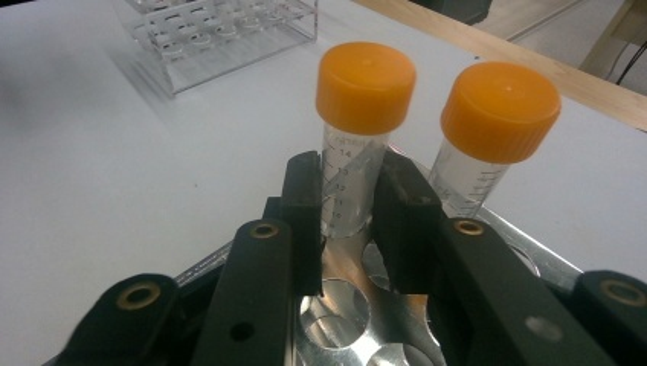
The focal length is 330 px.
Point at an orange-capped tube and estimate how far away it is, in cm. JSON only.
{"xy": [366, 72], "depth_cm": 5.8}
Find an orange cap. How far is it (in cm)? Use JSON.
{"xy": [504, 104], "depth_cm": 6.4}
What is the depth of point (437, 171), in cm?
7.6
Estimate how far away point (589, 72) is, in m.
1.245
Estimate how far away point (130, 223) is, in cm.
19.2
